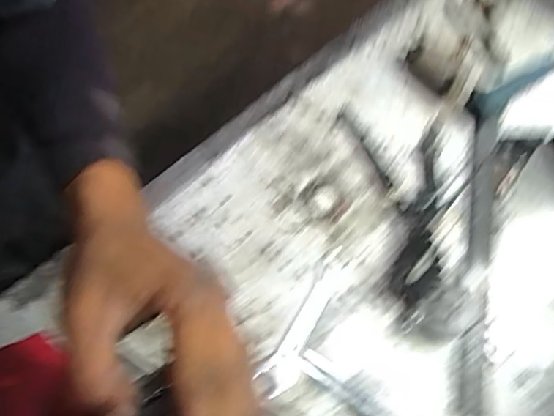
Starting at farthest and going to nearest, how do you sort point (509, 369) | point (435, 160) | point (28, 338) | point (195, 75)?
point (195, 75) > point (435, 160) > point (509, 369) > point (28, 338)

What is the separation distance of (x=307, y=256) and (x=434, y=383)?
0.193 metres

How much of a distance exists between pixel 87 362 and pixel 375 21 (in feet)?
2.134

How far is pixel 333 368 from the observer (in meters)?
0.527

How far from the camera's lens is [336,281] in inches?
22.03

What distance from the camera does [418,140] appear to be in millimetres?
633

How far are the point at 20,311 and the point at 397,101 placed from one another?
0.527 meters

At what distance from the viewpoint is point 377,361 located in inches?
20.88

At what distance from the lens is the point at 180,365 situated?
22.8cm

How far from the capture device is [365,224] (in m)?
0.594

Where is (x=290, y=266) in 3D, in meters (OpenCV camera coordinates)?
(0.015, 0.068, 0.557)

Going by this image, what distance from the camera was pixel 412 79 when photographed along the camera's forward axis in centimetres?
66.8

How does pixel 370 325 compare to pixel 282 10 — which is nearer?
pixel 370 325

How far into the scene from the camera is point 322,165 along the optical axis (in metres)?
0.607

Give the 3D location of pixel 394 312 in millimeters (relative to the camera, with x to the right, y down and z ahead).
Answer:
(134, 119, 545)

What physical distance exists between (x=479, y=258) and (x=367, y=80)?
0.930 ft

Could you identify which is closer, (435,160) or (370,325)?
(370,325)

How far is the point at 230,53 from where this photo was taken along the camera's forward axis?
6.089ft

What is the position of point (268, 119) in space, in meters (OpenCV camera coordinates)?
(-0.012, -0.118, 0.635)

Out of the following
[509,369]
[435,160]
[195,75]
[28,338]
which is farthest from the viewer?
[195,75]

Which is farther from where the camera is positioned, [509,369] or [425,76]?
[425,76]

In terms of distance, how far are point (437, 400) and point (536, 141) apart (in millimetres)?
387

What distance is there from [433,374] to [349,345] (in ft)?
0.308
